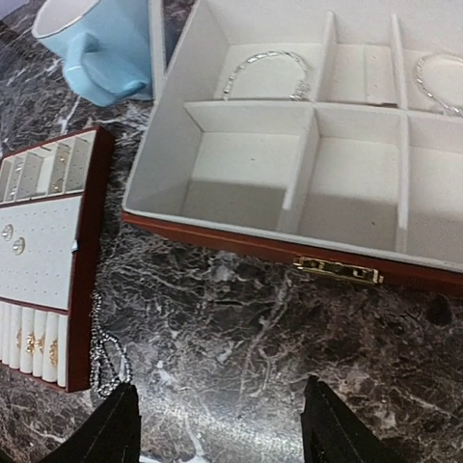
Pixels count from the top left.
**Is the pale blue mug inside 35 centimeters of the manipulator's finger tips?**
yes

